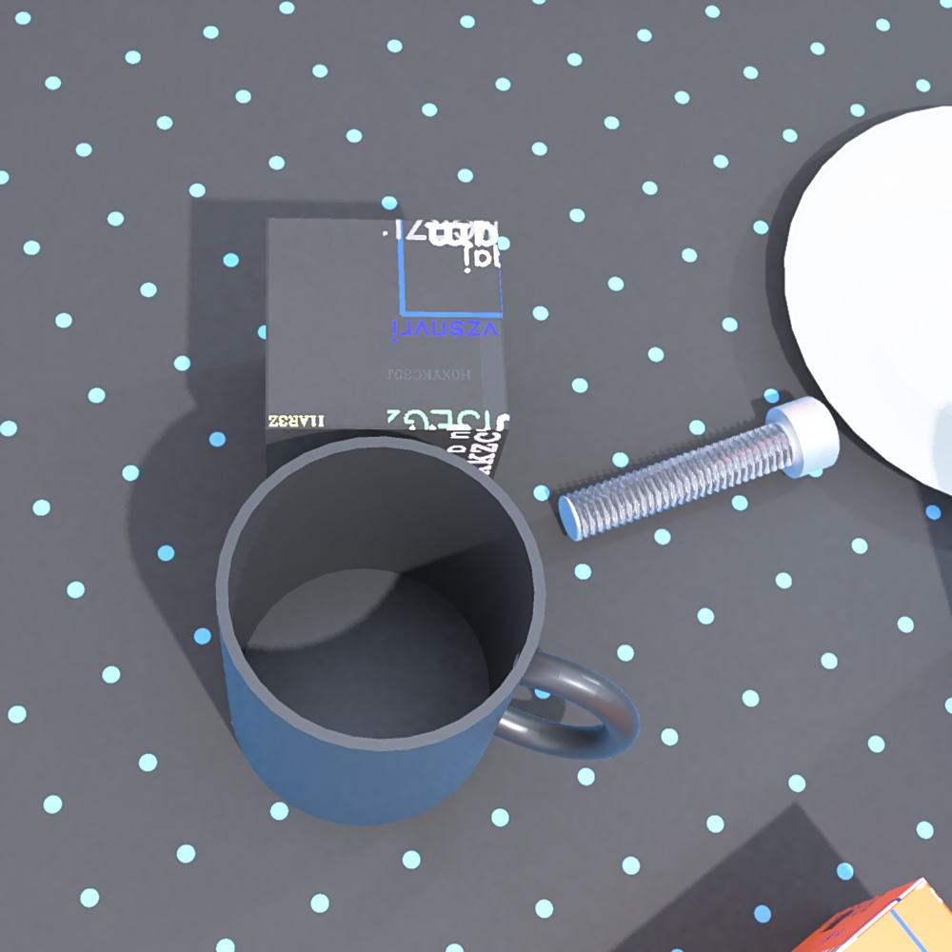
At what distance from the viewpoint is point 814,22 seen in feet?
2.066

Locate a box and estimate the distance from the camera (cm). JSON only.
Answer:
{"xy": [384, 336], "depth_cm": 45.6}

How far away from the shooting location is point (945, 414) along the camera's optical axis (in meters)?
0.566

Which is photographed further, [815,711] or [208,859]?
[815,711]

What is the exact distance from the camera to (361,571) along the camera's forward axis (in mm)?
522

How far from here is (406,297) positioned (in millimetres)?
462

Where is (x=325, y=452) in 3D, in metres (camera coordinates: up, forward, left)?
(0.006, 0.428, 0.040)

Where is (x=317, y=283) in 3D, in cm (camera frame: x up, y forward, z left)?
(5.4, 46.0, 4.5)

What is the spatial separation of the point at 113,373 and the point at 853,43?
309 mm

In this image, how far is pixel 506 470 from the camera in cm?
54.5

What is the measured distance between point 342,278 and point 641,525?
0.469 feet

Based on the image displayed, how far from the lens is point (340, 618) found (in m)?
0.515

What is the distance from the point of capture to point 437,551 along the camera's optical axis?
49.2 cm

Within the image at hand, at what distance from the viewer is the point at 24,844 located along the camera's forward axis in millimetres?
483

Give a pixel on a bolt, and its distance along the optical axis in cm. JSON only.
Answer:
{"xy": [708, 469], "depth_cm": 53.2}

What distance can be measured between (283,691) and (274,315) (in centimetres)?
12.2

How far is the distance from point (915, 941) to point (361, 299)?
22.9 cm

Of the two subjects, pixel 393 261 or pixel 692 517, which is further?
pixel 692 517

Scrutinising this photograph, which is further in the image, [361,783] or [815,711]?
[815,711]
